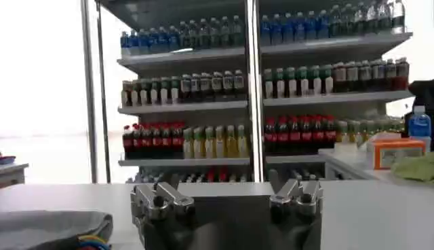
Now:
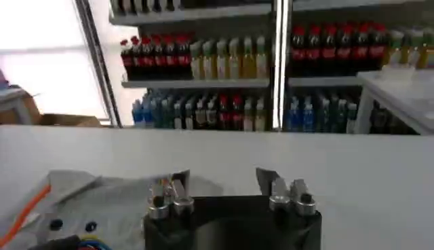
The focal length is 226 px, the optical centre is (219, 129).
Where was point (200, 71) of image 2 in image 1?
[191, 151]
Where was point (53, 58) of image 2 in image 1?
[51, 142]
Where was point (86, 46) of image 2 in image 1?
[87, 133]
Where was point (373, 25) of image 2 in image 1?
[325, 117]
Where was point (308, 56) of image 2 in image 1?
[279, 139]
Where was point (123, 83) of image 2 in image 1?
[120, 161]
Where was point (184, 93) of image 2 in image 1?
[175, 171]
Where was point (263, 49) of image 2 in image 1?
[243, 134]
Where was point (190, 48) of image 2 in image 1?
[183, 132]
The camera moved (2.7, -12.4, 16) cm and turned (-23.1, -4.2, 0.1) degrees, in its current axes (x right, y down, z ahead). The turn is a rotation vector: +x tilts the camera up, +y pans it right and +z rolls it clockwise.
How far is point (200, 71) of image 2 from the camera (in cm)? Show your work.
In image 1: (191, 151)
Lens distortion: small
Without the rotation = (191, 151) rotated by (23.1, 4.2, -0.1) degrees = (207, 58)
Parallax in y = 58 - 71 = -13 px
Pixels from centre = 58 - 129 = -71 px
Depth = (focal length * move down - pixels from centre * move ahead) / parallax = (226 * (-12.4) - (-71) * 16) / (-13) = (-2802.4 - (-1136)) / (-13) = -1666.4 / (-13) = 128.2 cm
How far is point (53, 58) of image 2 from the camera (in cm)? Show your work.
In image 1: (51, 142)
Lens distortion: small
Without the rotation = (51, 142) rotated by (23.1, 4.2, -0.1) degrees = (67, 50)
Parallax in x = 67 - 53 = 14 px
Pixels from centre = 67 - 219 = -152 px
Depth = (focal length * move right - pixels from centre * move ahead) / parallax = (226 * 2.7 - (-152) * 16) / 14 = (610.2 - (-2432)) / 14 = 3042.2 / 14 = 217.3 cm
